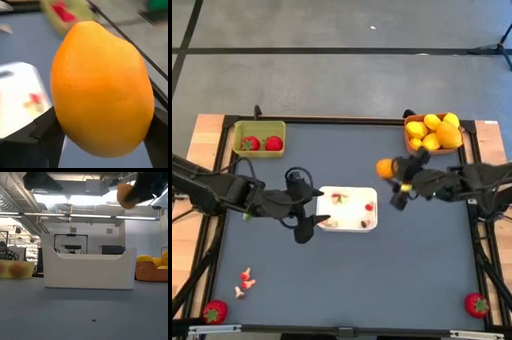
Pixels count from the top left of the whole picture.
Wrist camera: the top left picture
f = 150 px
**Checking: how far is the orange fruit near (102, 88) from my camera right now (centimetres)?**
The depth is 6.7 centimetres.

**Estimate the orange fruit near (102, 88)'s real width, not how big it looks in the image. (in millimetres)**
About 59 millimetres, judging by the image.

